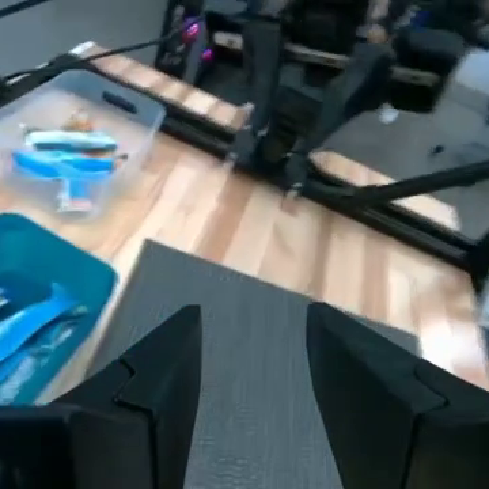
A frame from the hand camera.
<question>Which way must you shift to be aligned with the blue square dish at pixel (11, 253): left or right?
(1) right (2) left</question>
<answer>2</answer>
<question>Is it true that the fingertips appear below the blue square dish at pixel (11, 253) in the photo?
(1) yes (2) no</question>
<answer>1</answer>
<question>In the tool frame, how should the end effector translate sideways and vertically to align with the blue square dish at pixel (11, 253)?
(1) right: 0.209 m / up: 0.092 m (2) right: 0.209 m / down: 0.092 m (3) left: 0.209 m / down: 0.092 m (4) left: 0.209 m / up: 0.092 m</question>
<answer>3</answer>
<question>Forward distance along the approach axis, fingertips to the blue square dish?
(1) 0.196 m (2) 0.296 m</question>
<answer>2</answer>
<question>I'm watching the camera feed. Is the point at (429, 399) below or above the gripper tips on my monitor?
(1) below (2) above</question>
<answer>1</answer>
